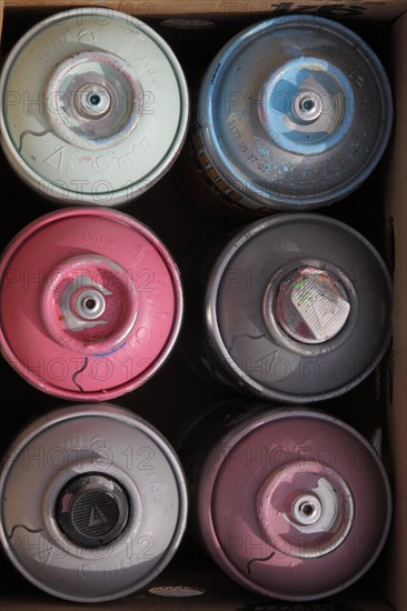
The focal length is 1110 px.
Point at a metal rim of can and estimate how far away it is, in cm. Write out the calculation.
Position in the image: (211, 489)
Edge pixels: (198, 480), (389, 516)
Apparent span = sqrt((389 - 198)**2 + (516 - 480)**2) = 194 px
True span ~ 6.6 cm
Depth = focal length * true span / apparent span = 1110 * 6.6 / 194 = 37.8 cm
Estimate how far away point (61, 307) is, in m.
0.355
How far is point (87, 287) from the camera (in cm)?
35.4
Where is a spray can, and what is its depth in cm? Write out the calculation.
Position in the image: (288, 500)
Edge pixels: (197, 436), (373, 562)
Apparent span = sqrt((373 - 197)**2 + (562 - 436)**2) = 216 px
True span ~ 7.3 cm
Depth = focal length * true span / apparent span = 1110 * 7.3 / 216 = 37.5 cm
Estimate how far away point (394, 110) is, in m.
0.403
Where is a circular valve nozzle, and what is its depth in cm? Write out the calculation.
Position in the image: (92, 510)
Edge pixels: (76, 542), (108, 478)
Apparent span = sqrt((108 - 76)**2 + (542 - 478)**2) = 72 px
True span ~ 2.3 cm
Depth = focal length * true span / apparent span = 1110 * 2.3 / 72 = 35.5 cm
